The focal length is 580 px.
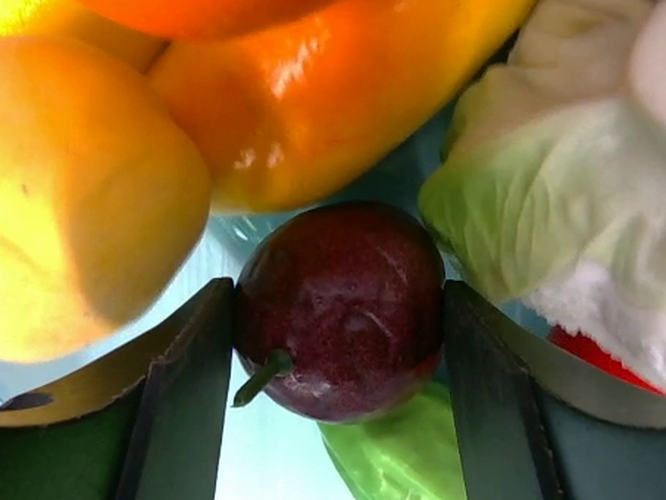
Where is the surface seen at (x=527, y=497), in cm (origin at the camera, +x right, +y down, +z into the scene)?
(2.8, 3.5, 8.3)

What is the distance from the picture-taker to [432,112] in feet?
0.45

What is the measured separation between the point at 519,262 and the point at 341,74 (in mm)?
54

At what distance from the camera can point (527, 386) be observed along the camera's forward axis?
83mm

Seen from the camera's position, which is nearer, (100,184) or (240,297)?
(100,184)

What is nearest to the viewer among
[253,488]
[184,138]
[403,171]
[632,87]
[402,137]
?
[632,87]

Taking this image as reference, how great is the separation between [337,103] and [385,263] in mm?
38

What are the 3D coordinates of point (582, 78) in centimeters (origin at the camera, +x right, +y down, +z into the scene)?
(4.9, -3.3, 10.9)

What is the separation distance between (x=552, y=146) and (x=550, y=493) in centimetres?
6.3

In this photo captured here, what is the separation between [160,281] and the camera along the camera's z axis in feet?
0.38

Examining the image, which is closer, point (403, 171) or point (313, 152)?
point (313, 152)

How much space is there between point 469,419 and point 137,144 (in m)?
0.09

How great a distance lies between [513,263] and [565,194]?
0.75 inches

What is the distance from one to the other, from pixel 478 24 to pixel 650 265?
60mm

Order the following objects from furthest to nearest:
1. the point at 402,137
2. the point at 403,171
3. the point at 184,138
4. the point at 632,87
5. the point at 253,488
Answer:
the point at 253,488 > the point at 403,171 > the point at 402,137 > the point at 184,138 > the point at 632,87

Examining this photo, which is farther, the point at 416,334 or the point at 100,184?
the point at 416,334

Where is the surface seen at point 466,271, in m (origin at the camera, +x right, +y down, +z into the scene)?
(0.031, 0.005, 0.134)

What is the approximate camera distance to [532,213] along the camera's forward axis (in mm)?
114

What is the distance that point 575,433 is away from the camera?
65 millimetres

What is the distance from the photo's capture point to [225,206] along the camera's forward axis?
14.6cm

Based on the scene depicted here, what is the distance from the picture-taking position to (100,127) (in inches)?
3.96

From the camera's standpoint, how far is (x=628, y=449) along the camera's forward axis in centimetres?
5.2

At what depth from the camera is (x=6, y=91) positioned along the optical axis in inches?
3.80
